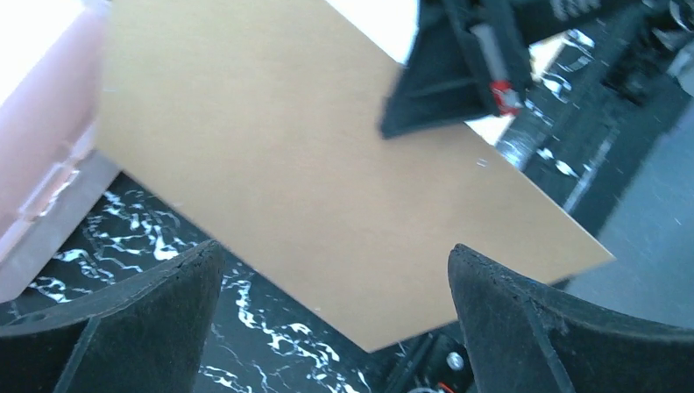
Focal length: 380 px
Question: Quick one: depth of the surface at (x=419, y=390)?
Options: 84.3 centimetres | 147.6 centimetres | 48.1 centimetres | 27.5 centimetres
Answer: 48.1 centimetres

Question: Is the distance from the camera to the surface at (x=233, y=112) greater than the distance to the surface at (x=230, y=388)?
Options: No | Yes
Answer: No

Question: At what distance from the camera does the surface at (x=113, y=217) appear?
Options: 29.4 centimetres | 53.5 centimetres
Answer: 53.5 centimetres

Question: From the camera, how far is the surface at (x=664, y=239)?
Options: 100.9 centimetres | 25.8 centimetres | 199.7 centimetres | 51.0 centimetres
Answer: 51.0 centimetres

